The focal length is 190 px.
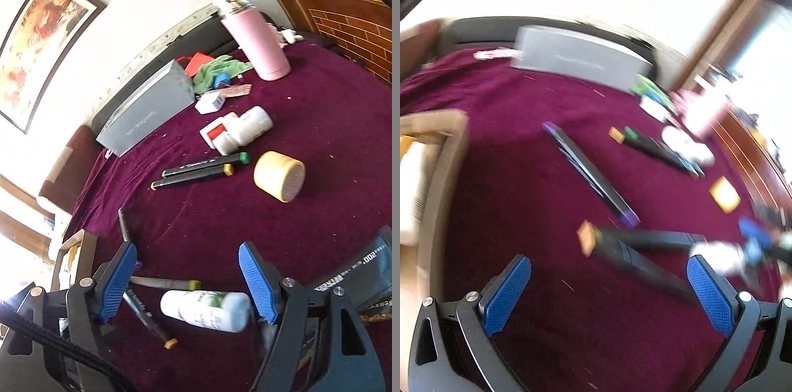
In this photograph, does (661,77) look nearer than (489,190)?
No

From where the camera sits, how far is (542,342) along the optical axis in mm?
93

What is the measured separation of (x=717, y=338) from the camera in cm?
12.5

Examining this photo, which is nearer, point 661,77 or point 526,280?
point 526,280

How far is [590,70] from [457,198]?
0.360m

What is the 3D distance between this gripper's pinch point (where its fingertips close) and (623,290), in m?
0.041

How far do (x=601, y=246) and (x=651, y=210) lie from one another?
89 millimetres

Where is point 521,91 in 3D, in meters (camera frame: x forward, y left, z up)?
(0.252, 0.126, 0.173)

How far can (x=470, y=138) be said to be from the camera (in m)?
0.167

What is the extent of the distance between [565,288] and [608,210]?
0.086 m

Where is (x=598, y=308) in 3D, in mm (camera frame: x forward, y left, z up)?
(121, 0, -85)

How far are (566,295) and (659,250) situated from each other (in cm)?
10.0

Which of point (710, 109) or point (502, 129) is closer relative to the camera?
point (502, 129)

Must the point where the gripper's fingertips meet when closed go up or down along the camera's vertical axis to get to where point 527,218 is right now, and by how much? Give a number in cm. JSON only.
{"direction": "up", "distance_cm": 2.3}

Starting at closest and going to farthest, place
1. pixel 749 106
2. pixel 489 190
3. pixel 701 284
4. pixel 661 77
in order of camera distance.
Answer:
pixel 701 284, pixel 489 190, pixel 749 106, pixel 661 77

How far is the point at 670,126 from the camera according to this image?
0.376 metres

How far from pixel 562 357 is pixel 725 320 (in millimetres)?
106

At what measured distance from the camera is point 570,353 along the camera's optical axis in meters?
0.094

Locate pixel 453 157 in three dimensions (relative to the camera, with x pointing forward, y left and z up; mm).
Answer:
(109, 111, 31)

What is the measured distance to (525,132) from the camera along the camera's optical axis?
0.200 metres

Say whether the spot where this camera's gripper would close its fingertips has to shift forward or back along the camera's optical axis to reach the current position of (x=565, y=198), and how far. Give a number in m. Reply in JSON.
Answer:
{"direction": "forward", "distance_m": 0.041}

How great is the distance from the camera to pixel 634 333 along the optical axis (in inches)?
4.55

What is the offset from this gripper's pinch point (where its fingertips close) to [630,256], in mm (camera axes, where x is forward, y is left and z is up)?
(11, -19, -7)

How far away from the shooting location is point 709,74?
88.7 cm

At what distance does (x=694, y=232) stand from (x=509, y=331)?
0.730ft

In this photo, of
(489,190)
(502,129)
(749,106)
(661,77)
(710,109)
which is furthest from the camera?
(661,77)

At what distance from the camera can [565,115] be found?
0.818 feet
